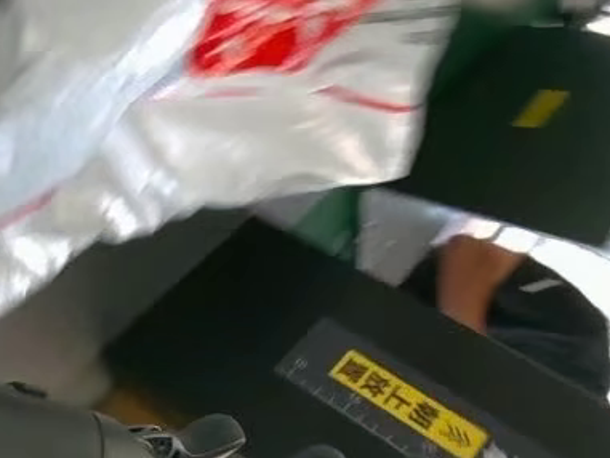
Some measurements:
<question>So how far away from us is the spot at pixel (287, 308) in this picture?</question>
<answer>Approximately 0.418 meters.</answer>
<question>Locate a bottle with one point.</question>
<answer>No bottle in this image.</answer>
